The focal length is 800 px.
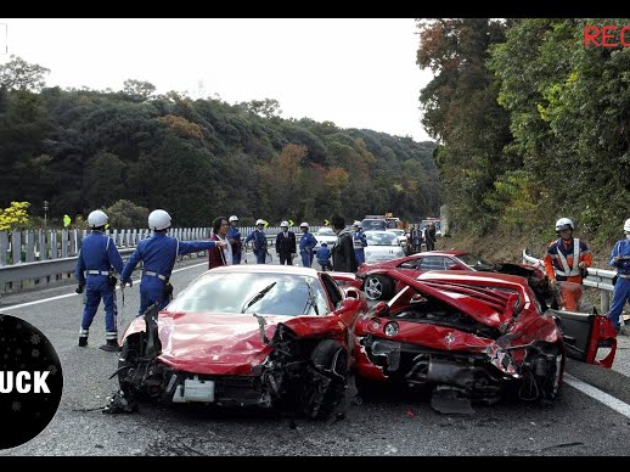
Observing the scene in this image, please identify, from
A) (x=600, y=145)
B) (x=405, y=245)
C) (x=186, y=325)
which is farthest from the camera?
(x=405, y=245)

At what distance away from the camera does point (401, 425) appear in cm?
642

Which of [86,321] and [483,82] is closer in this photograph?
[86,321]

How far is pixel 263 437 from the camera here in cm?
592

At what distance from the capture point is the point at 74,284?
21.6 metres

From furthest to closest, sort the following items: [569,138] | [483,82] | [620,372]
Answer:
[483,82] → [569,138] → [620,372]

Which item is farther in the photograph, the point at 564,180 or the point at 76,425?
the point at 564,180

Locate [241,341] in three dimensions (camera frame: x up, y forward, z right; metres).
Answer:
(-0.84, 6.35, -0.59)

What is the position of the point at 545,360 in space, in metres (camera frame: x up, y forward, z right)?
(-1.10, 7.04, 2.04)

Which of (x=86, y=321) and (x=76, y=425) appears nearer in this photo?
(x=76, y=425)

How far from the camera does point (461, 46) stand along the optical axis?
39838mm

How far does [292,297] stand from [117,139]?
6080 cm

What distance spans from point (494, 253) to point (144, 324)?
93.0 feet

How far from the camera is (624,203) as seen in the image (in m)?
19.3

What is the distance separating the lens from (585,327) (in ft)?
27.6

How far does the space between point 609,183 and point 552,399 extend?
1458 centimetres

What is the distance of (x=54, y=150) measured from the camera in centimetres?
4877

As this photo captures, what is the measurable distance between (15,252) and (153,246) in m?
12.2

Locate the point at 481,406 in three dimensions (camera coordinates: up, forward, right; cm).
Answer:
(-152, 707, 147)

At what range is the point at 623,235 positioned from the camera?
19668 millimetres

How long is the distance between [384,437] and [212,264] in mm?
6801

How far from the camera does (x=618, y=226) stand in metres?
19.6

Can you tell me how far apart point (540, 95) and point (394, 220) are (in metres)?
19.1
